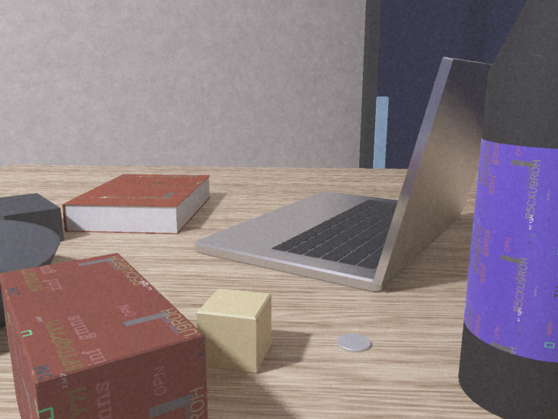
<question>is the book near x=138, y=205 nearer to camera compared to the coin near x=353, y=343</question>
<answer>No.</answer>
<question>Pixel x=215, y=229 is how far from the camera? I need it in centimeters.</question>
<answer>64.4 centimeters.</answer>
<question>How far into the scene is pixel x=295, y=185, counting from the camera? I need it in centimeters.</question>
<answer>91.2 centimeters.</answer>
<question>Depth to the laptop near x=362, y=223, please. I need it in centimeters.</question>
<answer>62.1 centimeters.</answer>
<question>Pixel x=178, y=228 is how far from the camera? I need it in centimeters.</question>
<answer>62.8 centimeters.</answer>
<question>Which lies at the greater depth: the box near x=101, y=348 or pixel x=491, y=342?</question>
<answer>Pixel x=491, y=342.</answer>
